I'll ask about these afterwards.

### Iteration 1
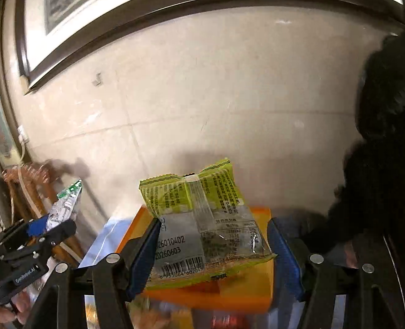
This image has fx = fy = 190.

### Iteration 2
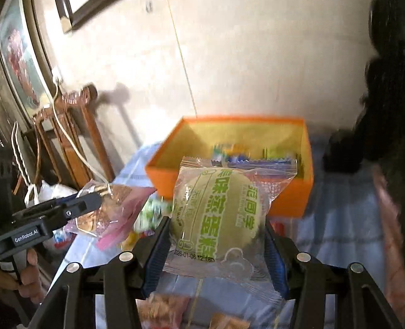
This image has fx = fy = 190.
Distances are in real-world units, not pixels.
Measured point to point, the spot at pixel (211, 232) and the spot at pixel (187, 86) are 480 mm apart.
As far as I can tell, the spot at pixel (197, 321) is 251 mm from the camera.
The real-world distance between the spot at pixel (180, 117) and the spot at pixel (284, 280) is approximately 569 mm.
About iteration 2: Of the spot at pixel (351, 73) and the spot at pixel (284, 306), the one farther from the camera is the spot at pixel (351, 73).
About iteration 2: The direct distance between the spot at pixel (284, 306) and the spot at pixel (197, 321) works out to 153 mm.
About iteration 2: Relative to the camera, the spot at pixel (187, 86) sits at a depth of 503 mm.
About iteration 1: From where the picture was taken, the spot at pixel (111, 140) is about 452 mm away.
